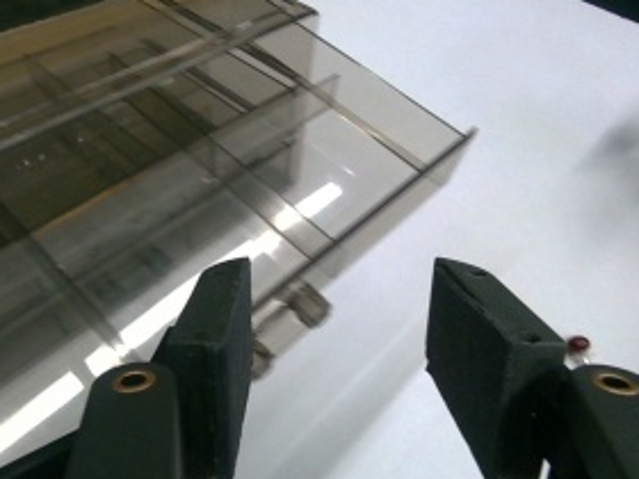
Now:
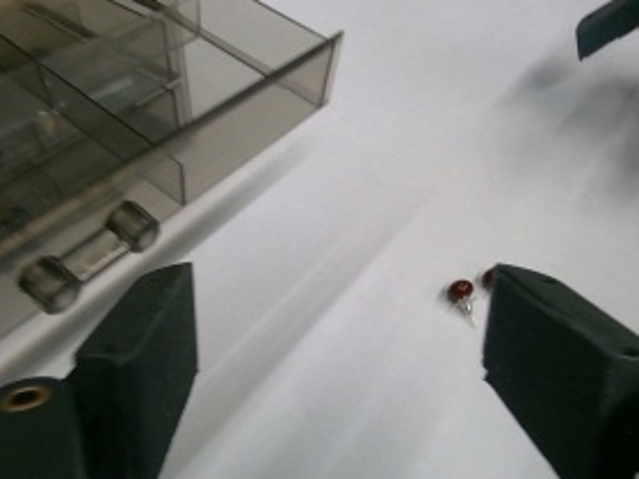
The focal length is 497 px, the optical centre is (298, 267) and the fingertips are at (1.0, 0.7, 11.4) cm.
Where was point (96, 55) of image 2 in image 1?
[255, 129]
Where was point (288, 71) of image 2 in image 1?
[436, 166]
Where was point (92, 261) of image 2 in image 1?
[280, 337]
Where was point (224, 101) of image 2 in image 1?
[388, 197]
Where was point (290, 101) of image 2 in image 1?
[427, 187]
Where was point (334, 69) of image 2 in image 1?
[459, 157]
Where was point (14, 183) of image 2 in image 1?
[156, 229]
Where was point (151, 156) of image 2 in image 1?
[331, 252]
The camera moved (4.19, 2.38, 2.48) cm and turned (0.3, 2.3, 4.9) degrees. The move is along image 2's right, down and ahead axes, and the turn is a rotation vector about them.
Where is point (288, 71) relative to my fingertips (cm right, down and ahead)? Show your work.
Same point in image 1: (436, 166)
Lens distortion: small
Corrected for the turn = (436, 166) rotated by (-0.3, -2.3, -4.9) degrees = (406, 159)
Parallax in x = 406 - 288 = 118 px
Pixels from centre = 406 - 298 = 108 px
Depth = (focal length · move right - pixels from centre · move ahead) / parallax = (497 · 4.19 - 108 · 2.48) / 118 = (2082.43 - 267.84) / 118 = 1814.59 / 118 = 15.4 cm
Right of the camera = (x - centre x) · depth / focal length = (288 - 298) · 15.4 / 497 = -0.3 cm
Down from the camera = (y - centre y) · depth / focal length = (71 - 267) · 15.4 / 497 = -6.1 cm
From the fingertips = (right, down, depth) - fingertips = (-0.3, -6.1, 15.4) - (1.0, 0.7, 11.4) = (-1.3, -6.8, 4.0) cm
If I closed now, would that point be between the fingertips? no
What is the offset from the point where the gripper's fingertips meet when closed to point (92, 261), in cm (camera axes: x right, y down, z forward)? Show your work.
Same point in image 1: (280, 337)
Lens distortion: small
Corrected for the turn = (280, 337) rotated by (-0.3, -2.3, -4.9) degrees = (266, 342)
Parallax in x = 266 - 92 = 174 px
Pixels from centre = 266 - 298 = -32 px
Depth = (focal length · move right - pixels from centre · move ahead) / parallax = (497 · 4.19 - (-32) · 2.48) / 174 = (2082.43 - (-79.36)) / 174 = 2161.79 / 174 = 12.4 cm
Right of the camera = (x - centre x) · depth / focal length = (92 - 298) · 12.4 / 497 = -5.1 cm
Down from the camera = (y - centre y) · depth / focal length = (261 - 267) · 12.4 / 497 = -0.1 cm
From the fingertips = (right, down, depth) - fingertips = (-5.1, -0.1, 12.4) - (1.0, 0.7, 11.4) = (-6.1, -0.8, 1.0) cm
If I closed now, would that point be between the fingertips? no
